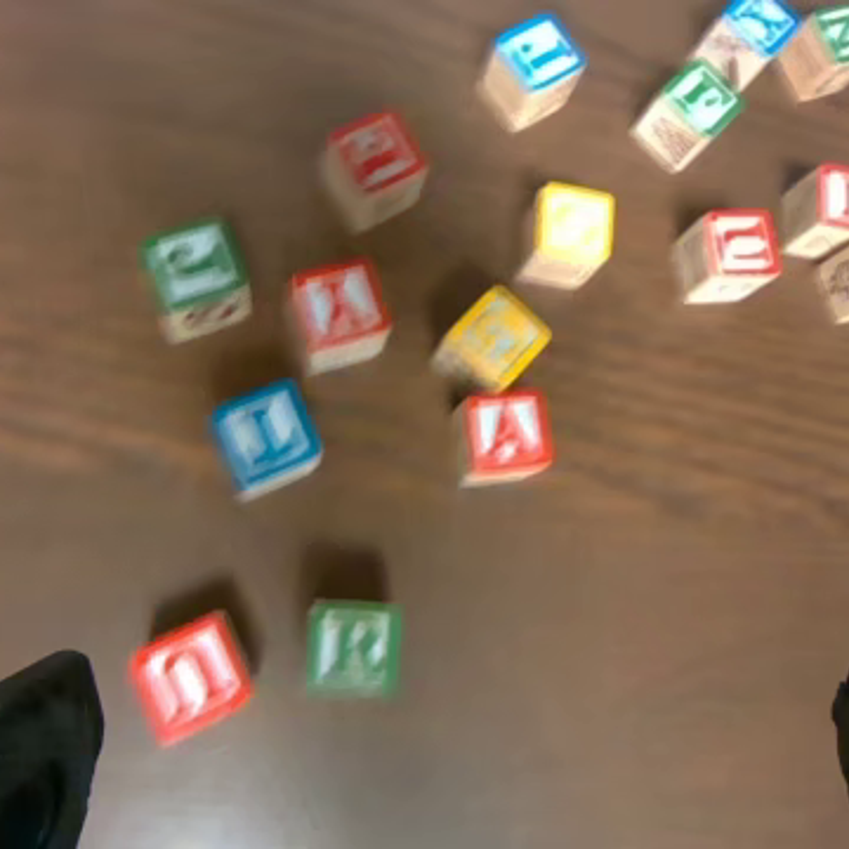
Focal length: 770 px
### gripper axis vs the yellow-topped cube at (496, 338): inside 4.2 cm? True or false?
true

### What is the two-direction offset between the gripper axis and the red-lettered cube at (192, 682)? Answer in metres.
left: 0.086 m, then down: 0.109 m

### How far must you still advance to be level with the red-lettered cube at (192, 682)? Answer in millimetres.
112 mm

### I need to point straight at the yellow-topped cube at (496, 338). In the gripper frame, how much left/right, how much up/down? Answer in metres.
right: 0.013 m, then down: 0.026 m

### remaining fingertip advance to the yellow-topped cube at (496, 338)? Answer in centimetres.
20.5 cm

